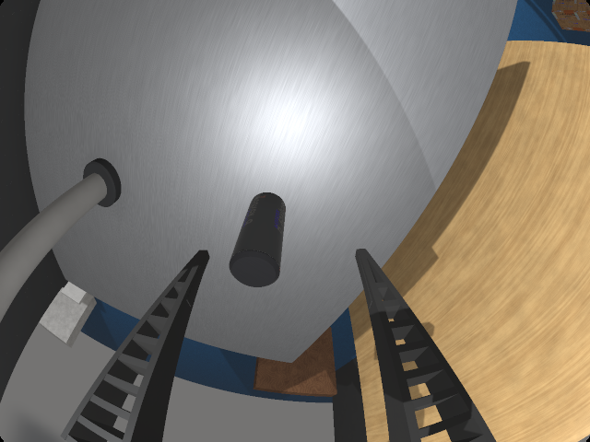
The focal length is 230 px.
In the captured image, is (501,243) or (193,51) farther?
(501,243)

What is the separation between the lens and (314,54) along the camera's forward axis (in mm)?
219

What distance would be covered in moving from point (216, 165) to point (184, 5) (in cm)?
23.7

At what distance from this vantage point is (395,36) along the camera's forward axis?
197 mm

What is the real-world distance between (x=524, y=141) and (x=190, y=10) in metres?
0.716

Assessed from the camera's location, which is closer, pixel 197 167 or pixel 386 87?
pixel 386 87

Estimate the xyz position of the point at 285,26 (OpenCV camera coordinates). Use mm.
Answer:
(-11, -230, 199)

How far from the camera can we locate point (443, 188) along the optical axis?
0.617m

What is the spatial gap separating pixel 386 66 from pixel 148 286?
63.2 cm

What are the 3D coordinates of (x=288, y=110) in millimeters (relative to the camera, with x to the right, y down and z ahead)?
(-9, -136, 259)

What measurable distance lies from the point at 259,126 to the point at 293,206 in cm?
12.6

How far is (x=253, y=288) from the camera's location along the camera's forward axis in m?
0.437

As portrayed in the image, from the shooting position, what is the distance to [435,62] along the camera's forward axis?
0.208m

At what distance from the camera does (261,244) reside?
0.222m

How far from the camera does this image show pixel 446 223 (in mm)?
572

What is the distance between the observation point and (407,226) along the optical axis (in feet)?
1.152

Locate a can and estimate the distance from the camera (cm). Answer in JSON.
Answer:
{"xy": [260, 242], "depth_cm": 22.3}
